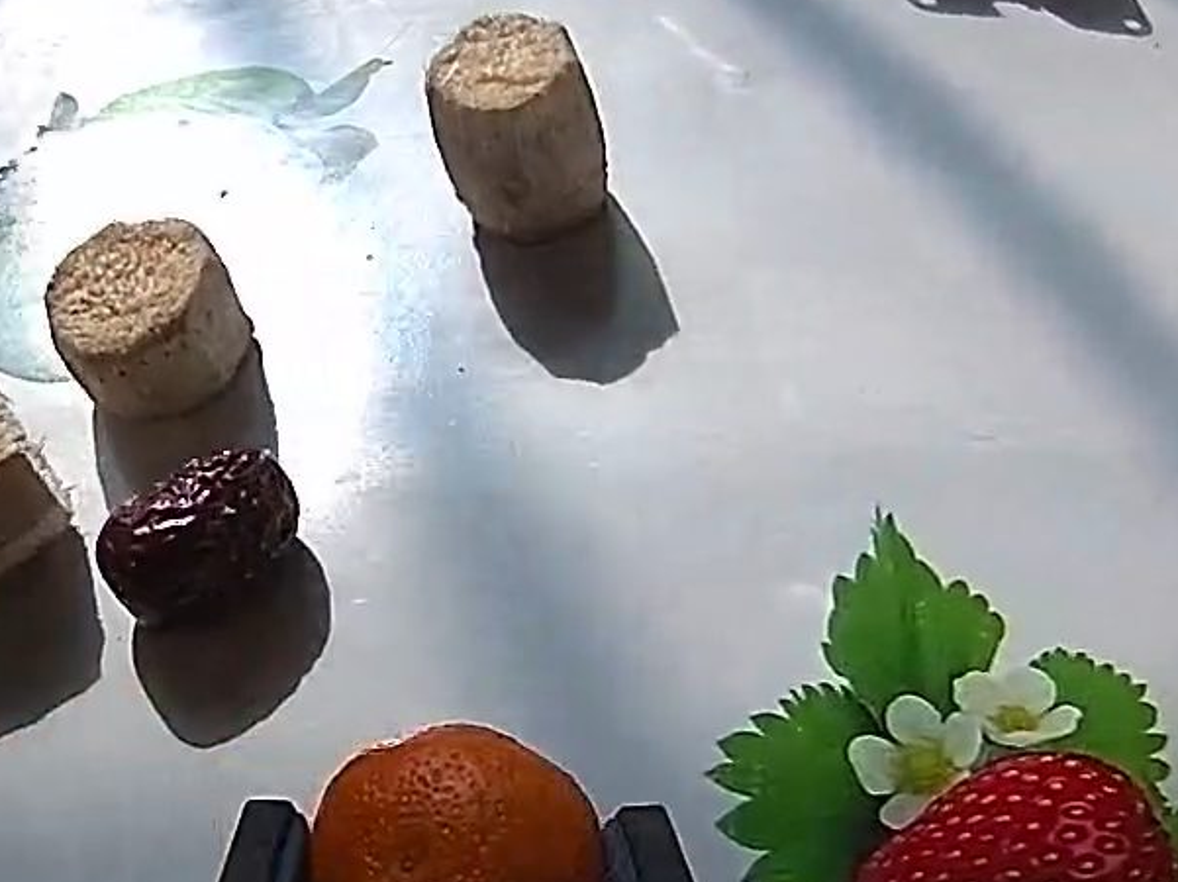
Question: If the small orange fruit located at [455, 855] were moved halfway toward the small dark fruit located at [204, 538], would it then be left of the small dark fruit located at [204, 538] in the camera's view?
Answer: no

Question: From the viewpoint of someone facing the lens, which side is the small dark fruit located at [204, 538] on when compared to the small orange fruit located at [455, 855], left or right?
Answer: right

